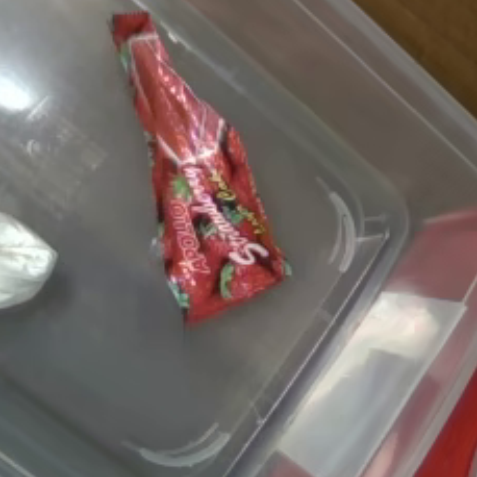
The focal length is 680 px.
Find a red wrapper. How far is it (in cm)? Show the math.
Position in the image: (223, 257)
Opposite edges: (131, 14), (239, 303)
Size in pixels = sqrt((239 - 131)^2 + (303 - 14)^2) = 309 px
Real size ≈ 13.5 cm
Distance = focal length * real size / size in pixels = 680 * 13.5 / 309 = 29.7 cm
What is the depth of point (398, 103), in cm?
25.6
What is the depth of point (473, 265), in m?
0.252
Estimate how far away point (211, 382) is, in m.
0.297
